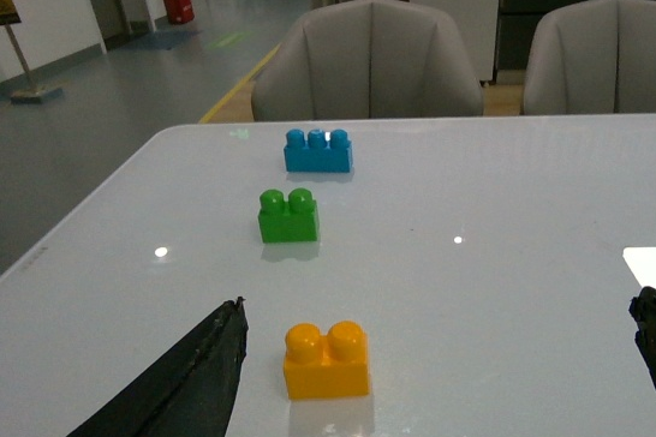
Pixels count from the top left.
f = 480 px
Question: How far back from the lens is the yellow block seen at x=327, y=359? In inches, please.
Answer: 14.0 inches

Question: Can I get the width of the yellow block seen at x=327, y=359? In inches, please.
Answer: 2.5 inches

